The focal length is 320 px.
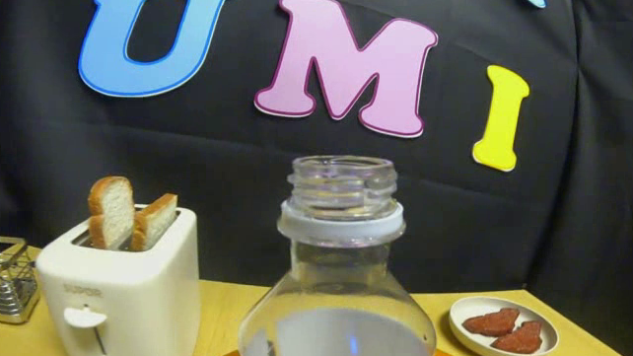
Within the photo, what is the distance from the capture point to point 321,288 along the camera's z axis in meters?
0.09

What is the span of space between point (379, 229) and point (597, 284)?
1054 millimetres

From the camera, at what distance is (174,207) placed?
1.119 ft

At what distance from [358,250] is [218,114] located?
0.52 m

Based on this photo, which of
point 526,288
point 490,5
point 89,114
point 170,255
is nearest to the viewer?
point 170,255

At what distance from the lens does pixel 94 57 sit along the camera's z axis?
1.523ft

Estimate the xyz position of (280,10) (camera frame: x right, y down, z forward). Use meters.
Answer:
(-0.075, -0.374, 0.545)

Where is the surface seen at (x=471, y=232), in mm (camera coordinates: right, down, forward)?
(378, 144, 712)

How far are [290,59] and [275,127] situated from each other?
15.0 cm

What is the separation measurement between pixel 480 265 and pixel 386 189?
2.670 feet

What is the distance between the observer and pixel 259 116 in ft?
1.83

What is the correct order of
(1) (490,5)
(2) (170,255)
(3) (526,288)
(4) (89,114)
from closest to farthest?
(2) (170,255) → (4) (89,114) → (1) (490,5) → (3) (526,288)

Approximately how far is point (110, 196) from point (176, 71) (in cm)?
33.7

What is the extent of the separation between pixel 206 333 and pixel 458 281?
0.64m

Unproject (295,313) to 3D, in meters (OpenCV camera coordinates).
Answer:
(-0.007, 0.043, 0.083)

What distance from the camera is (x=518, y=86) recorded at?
70.7cm

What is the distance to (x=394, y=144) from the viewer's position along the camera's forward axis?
2.062 feet

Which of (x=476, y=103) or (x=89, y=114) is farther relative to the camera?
(x=476, y=103)

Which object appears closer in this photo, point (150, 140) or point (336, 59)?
point (150, 140)

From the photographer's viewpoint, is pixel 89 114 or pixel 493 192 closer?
pixel 89 114

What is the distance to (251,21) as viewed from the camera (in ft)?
1.75

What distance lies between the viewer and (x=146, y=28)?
486 millimetres

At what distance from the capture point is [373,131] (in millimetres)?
614
